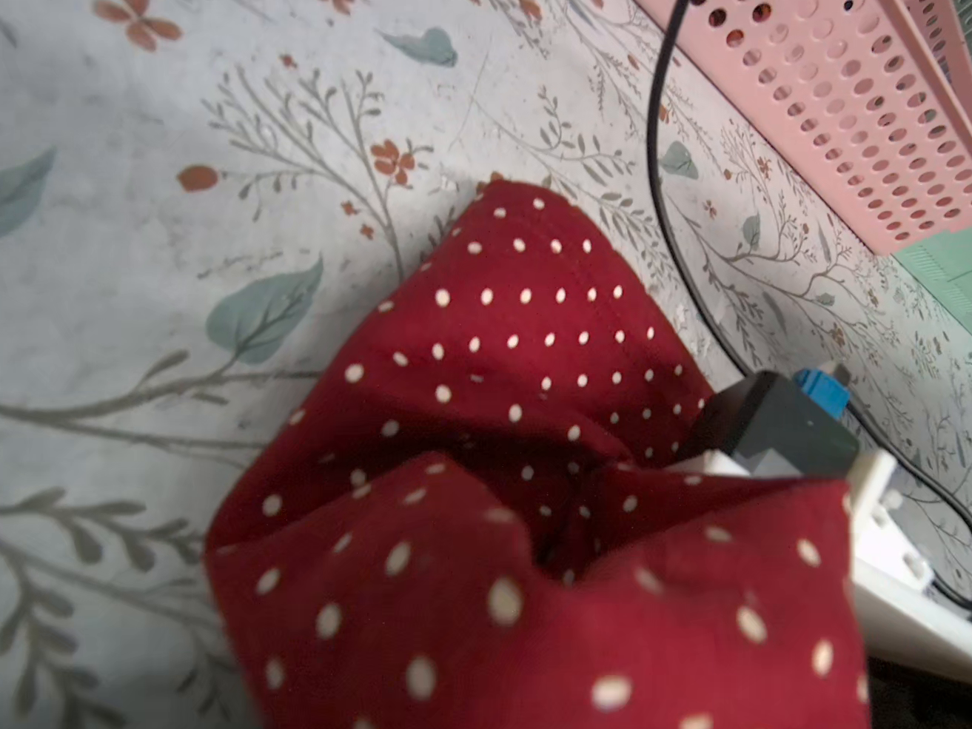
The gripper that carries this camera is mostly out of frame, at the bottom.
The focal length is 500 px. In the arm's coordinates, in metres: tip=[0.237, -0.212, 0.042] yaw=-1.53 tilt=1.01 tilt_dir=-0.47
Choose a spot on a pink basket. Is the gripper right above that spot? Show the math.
Pink basket: pixel (861, 97)
Where the gripper would land: (472, 698)
Error right in the image ≈ 0.192 m
Error up in the image ≈ 0.272 m
Image right, in the arm's axes = (cos(yaw), sin(yaw)) = (cos(-1.53), sin(-1.53)) = (0.041, -0.999)
Image up, in the arm's axes = (-sin(yaw), cos(yaw)) = (0.999, 0.041)
Move = error right × image right + error up × image up = 0.192 × (0.041, -0.999) + 0.272 × (0.999, 0.041) = (0.280, -0.181) m
Goal = tip + move = (0.237, -0.212) + (0.280, -0.181) = (0.517, -0.393) m
Distance to move = √(0.280² + (-0.181)²) = 0.333 m
Lined up (within 0.02 m)? 0.333 ≥ 0.02, so no
